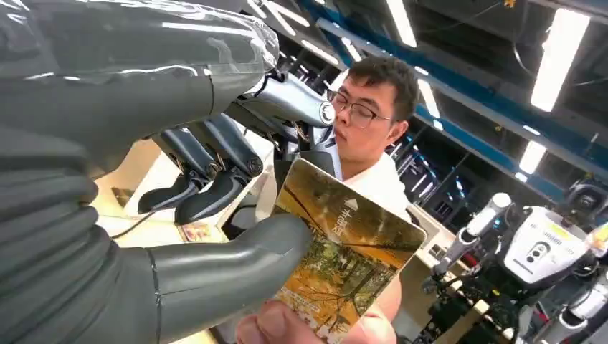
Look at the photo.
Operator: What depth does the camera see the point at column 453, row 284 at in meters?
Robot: 1.87 m.
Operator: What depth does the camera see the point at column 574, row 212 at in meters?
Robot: 1.57 m.
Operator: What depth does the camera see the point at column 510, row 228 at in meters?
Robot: 1.67 m.
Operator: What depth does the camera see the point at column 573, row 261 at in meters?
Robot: 1.45 m.
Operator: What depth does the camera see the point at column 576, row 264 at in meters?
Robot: 1.48 m.
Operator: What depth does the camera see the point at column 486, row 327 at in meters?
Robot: 1.73 m.
